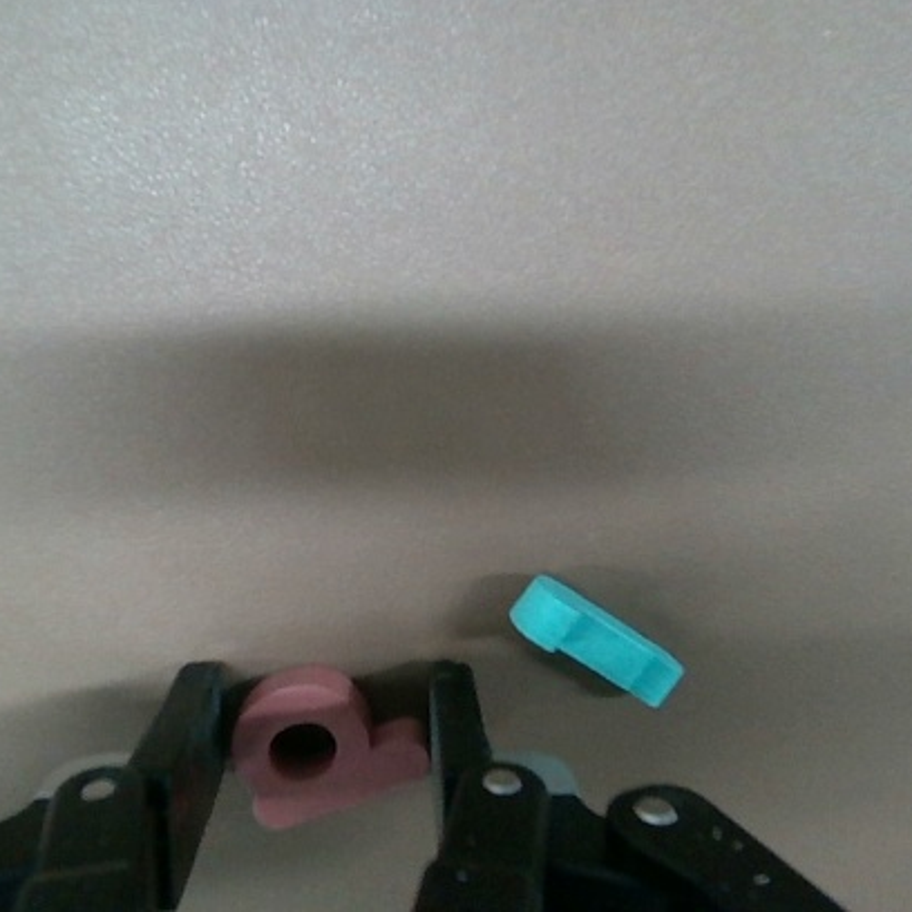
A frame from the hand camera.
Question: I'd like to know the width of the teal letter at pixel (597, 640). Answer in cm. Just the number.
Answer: 1.0

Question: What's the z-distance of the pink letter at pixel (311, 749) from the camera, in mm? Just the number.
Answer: 156

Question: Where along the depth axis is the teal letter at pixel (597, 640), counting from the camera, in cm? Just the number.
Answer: 14.8

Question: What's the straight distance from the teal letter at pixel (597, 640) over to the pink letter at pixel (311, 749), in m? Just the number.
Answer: 0.055

